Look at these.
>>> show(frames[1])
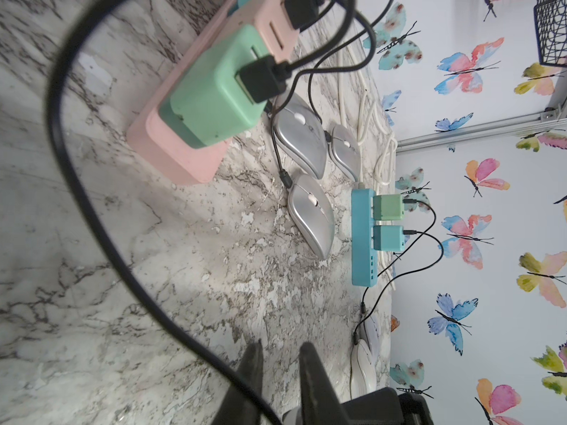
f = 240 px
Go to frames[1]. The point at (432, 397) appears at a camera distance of 25.1 inches.
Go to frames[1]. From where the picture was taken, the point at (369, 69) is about 22.2 inches away.
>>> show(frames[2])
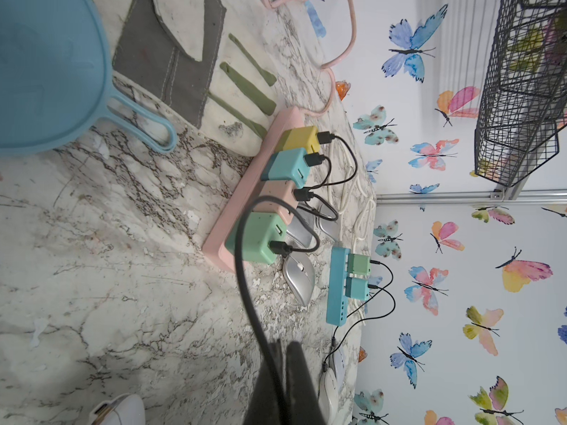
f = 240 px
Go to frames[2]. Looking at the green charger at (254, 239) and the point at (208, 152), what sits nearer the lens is the green charger at (254, 239).
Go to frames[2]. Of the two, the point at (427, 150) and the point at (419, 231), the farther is the point at (419, 231).
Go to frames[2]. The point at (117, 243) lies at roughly 6.8 inches from the camera.
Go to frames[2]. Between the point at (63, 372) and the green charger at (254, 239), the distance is 5.9 inches.
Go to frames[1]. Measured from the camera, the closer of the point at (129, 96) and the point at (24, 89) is the point at (24, 89).
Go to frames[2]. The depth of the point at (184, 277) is 8.7 inches.
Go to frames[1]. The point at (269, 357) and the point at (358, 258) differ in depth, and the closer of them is the point at (269, 357).
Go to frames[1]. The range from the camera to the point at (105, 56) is 4.7 inches.
